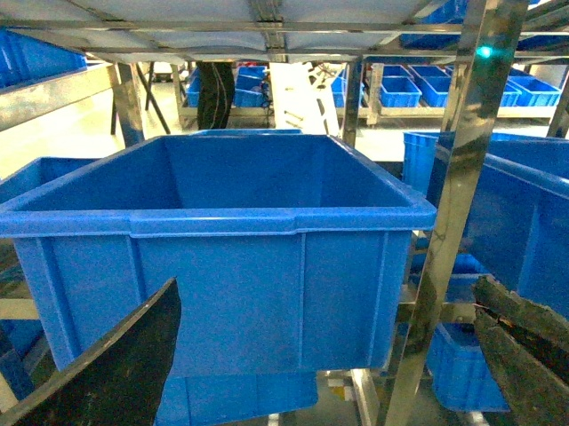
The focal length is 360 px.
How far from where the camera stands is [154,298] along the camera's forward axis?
0.09m

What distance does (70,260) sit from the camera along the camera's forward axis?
276mm

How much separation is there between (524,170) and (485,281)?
413 millimetres

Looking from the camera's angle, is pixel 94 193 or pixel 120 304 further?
pixel 94 193

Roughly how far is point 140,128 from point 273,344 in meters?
0.92

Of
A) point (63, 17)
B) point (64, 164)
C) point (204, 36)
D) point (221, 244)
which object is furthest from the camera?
point (64, 164)

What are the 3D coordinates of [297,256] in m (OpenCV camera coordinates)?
(0.005, 0.026, 0.284)

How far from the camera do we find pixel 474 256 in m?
0.58

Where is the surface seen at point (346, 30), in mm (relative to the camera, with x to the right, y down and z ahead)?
(83, -291, 538)

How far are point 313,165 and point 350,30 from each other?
0.26 metres

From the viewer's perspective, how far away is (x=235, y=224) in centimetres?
25.9

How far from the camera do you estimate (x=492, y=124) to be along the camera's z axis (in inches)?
14.11

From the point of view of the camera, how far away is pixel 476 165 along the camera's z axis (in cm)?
37.8

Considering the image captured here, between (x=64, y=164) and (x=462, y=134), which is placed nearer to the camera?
(x=462, y=134)

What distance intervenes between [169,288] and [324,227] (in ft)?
0.60

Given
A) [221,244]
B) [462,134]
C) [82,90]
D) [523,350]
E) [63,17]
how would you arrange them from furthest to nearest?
[82,90]
[63,17]
[462,134]
[221,244]
[523,350]

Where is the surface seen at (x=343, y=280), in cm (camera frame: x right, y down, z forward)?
(4.4, 4.9, 30.1)

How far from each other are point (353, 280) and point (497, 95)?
23.2cm

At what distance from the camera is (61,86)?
769mm

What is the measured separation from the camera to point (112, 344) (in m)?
0.07

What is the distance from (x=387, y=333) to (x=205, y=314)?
0.536ft

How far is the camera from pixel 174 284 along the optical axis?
0.11m

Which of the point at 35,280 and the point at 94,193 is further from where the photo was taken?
the point at 94,193
